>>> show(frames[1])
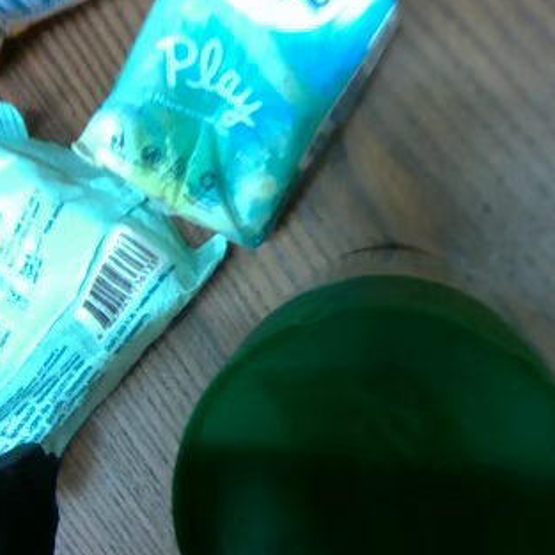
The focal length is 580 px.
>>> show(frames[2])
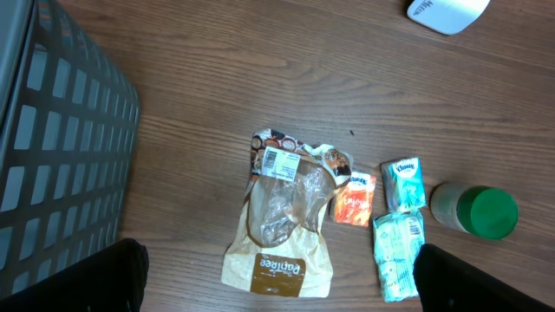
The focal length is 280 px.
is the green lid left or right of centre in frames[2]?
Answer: right
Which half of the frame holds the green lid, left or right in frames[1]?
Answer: right
